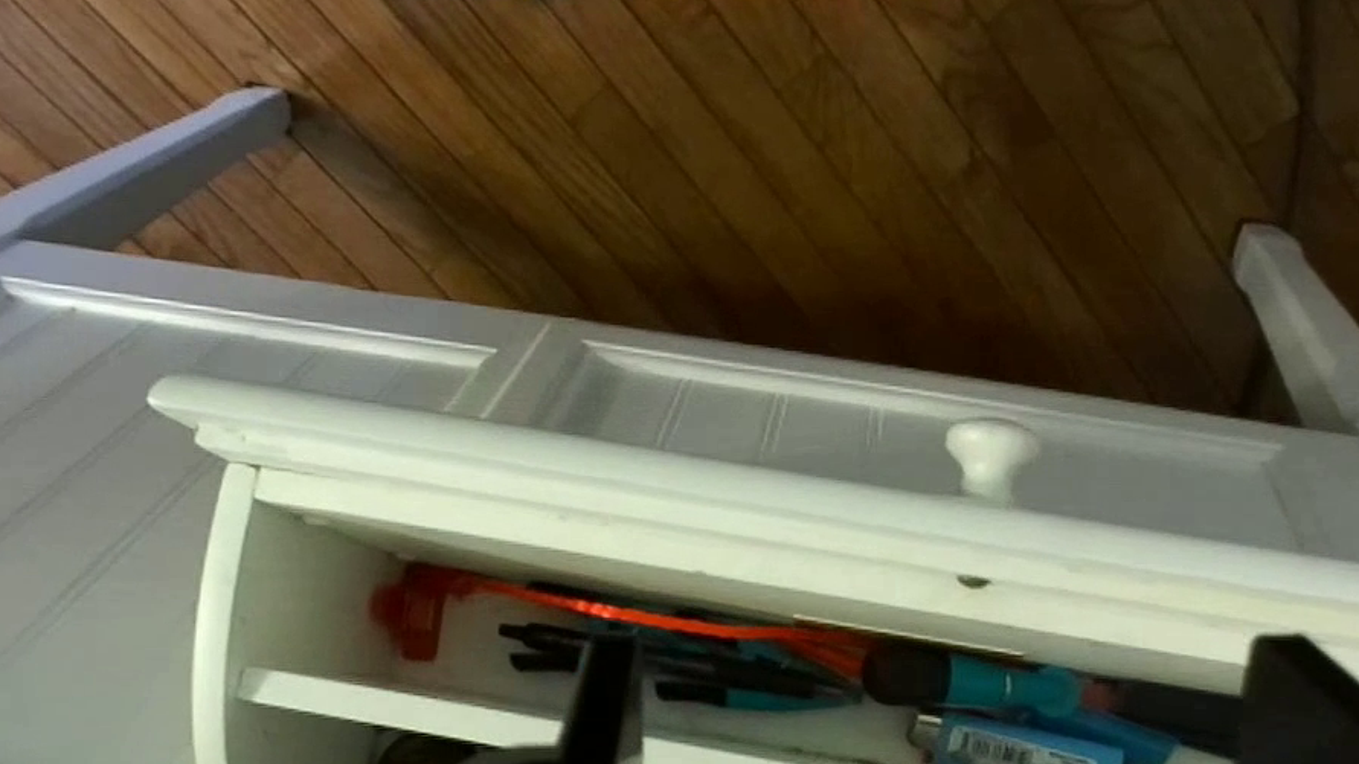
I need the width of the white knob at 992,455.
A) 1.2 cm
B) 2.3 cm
B)

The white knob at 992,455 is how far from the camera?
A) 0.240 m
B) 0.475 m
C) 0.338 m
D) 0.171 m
C)

